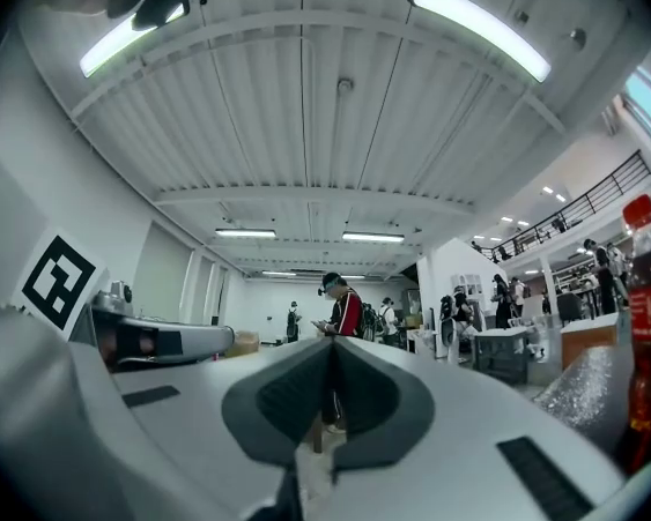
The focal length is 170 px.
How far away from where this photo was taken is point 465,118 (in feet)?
3.648

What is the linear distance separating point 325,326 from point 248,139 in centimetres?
207.3

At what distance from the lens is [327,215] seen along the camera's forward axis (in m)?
3.009

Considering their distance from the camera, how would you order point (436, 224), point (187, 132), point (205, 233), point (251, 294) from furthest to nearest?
1. point (251, 294)
2. point (205, 233)
3. point (436, 224)
4. point (187, 132)

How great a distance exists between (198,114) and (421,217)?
139.69 inches

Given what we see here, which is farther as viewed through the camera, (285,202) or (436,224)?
(436,224)

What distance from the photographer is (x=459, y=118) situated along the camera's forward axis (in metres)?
1.130

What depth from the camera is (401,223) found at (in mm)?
3134

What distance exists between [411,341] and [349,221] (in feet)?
9.480

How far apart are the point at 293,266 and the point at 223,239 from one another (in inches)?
82.78

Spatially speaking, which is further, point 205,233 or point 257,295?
point 257,295

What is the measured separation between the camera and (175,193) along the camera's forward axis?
2.209 meters

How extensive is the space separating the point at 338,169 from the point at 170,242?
3848mm

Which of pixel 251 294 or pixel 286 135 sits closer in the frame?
pixel 286 135

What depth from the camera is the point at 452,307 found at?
7.359 feet

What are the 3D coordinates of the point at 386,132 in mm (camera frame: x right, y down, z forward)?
(613, -1294, 1452)

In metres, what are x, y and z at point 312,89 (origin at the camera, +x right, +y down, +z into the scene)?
(-0.120, -1.424, 1.089)

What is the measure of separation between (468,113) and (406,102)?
0.671 m

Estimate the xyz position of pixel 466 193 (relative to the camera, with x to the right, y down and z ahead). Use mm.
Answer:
(2190, -1026, 2143)

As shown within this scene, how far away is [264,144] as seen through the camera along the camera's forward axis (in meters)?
1.635

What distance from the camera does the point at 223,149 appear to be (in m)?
1.642

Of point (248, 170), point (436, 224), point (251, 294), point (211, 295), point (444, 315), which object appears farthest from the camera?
point (251, 294)

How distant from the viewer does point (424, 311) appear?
12.256 feet
